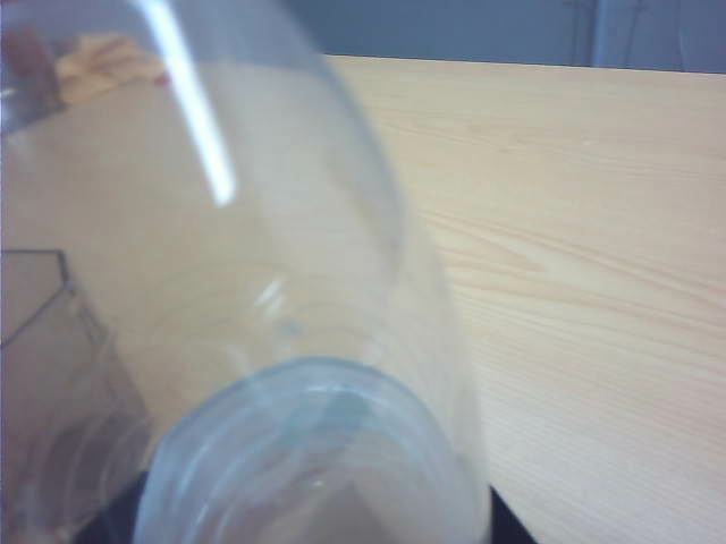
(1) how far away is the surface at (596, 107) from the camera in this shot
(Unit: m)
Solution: 0.500m
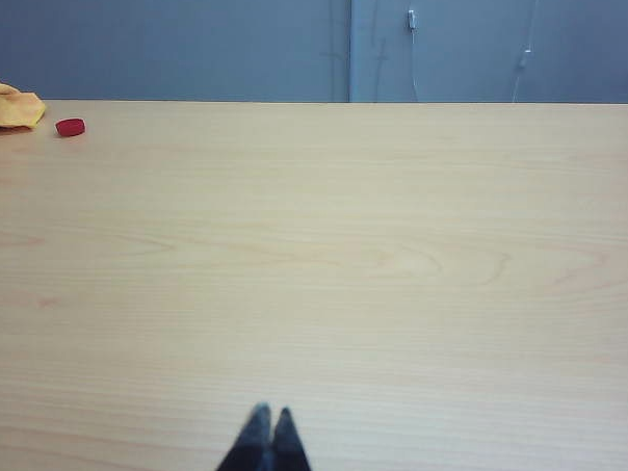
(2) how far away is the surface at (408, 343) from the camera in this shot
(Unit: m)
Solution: 0.294m
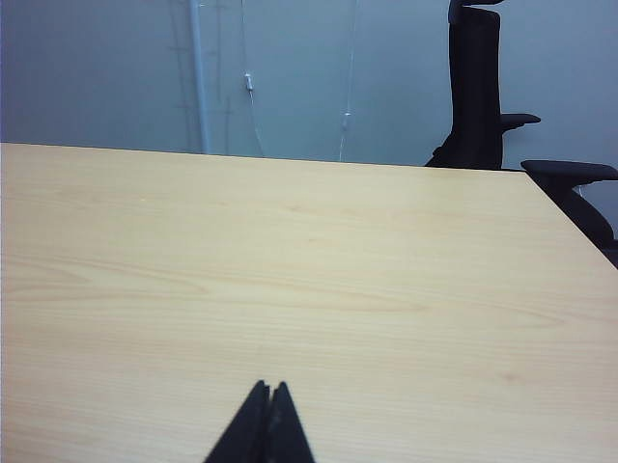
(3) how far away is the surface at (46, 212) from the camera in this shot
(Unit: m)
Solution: 0.523m
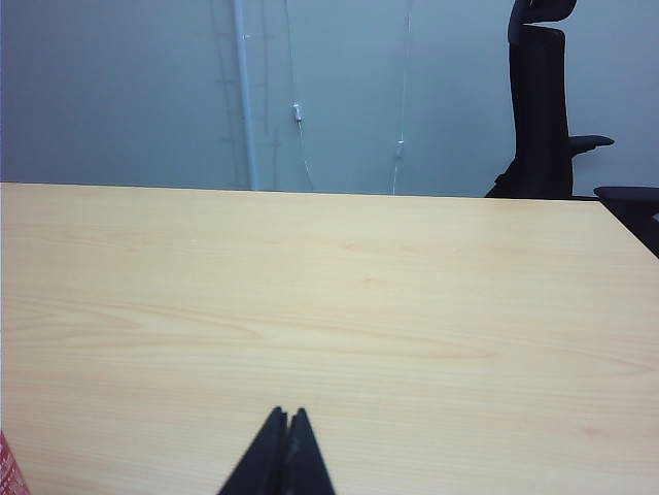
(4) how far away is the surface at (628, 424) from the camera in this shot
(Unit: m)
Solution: 0.308m
